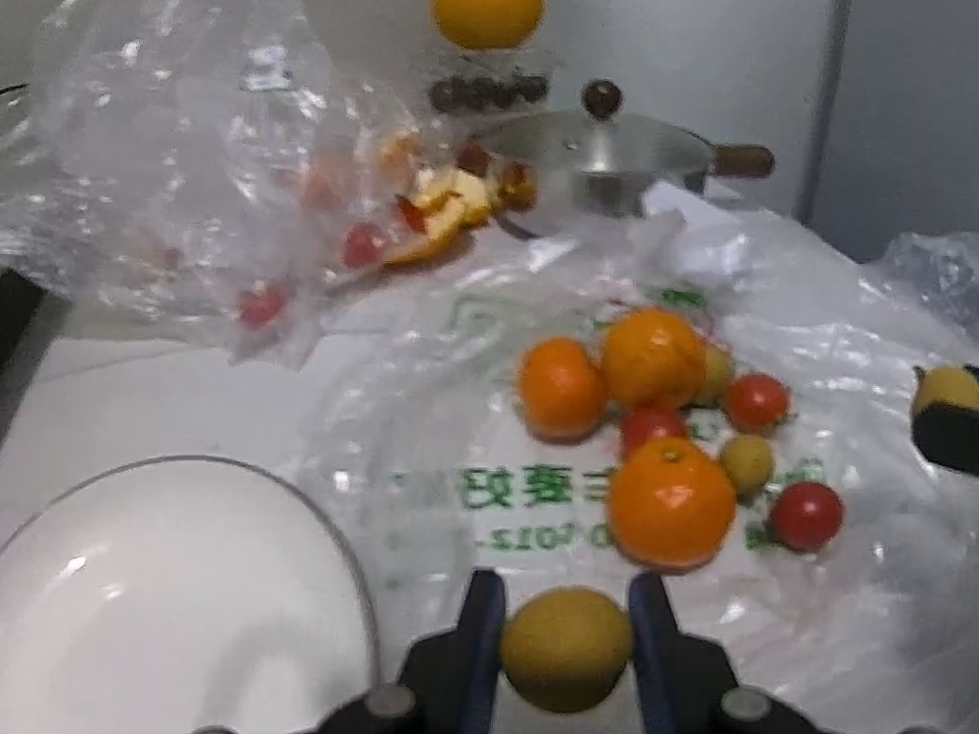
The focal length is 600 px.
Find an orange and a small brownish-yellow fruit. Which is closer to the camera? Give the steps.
Orange: at (672, 500), depth ≈ 18.9 cm
Small brownish-yellow fruit: at (568, 641), depth ≈ 10.6 cm
Depths: 10.6 < 18.9
Answer: small brownish-yellow fruit
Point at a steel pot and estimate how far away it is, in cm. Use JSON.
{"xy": [591, 160], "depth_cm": 36.0}
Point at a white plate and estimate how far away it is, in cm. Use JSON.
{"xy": [172, 597], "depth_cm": 17.8}
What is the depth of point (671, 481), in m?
0.19
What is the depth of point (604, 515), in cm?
22.6
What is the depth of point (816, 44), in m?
0.67
